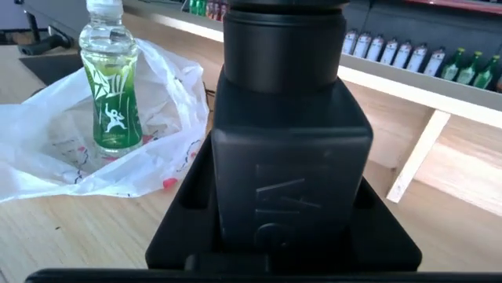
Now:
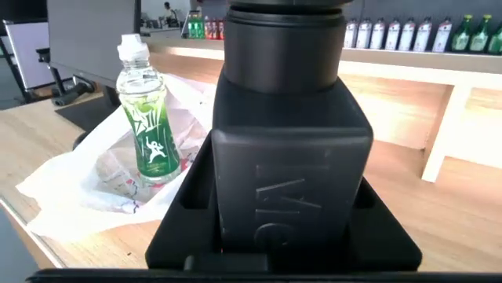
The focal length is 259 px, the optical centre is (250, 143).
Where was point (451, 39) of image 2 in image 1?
[441, 68]
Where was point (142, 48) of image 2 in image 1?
[115, 3]
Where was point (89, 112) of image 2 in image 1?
[56, 66]
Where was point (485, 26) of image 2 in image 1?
[474, 62]
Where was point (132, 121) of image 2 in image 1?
[93, 83]
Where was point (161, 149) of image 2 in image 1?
[121, 120]
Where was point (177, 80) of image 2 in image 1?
[157, 50]
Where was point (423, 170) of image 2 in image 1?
[390, 190]
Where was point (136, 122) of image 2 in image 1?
[97, 84]
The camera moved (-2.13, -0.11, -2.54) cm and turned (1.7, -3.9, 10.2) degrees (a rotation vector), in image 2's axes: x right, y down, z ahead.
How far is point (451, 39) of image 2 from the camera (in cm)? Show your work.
Match in image 1: (441, 68)
Lens distortion: small
With the camera's turn undone = (441, 68) rotated by (-1.7, 3.9, -10.2) degrees = (451, 37)
Disparity in y = 37 - 39 = -2 px, too small to triangulate
Depth by eye ≈ 152.0 cm
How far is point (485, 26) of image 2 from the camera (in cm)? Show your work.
Match in image 1: (474, 62)
Lens distortion: small
With the camera's turn undone = (474, 62) rotated by (-1.7, 3.9, -10.2) degrees = (485, 24)
Disparity in y = 24 - 26 = -2 px, too small to triangulate
Depth by eye ≈ 137.3 cm
